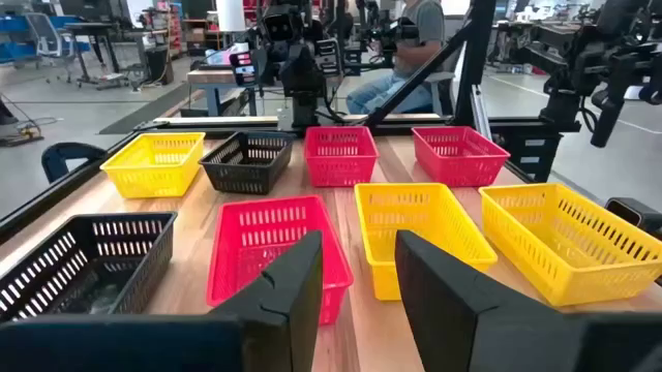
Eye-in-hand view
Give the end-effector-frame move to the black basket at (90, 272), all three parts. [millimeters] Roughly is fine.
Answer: 266 to the left, then 144 down, then 199 forward
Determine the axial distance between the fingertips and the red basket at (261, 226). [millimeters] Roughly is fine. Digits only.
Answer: 252
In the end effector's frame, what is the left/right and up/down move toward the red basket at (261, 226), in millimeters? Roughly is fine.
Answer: 95 to the left, then 116 down
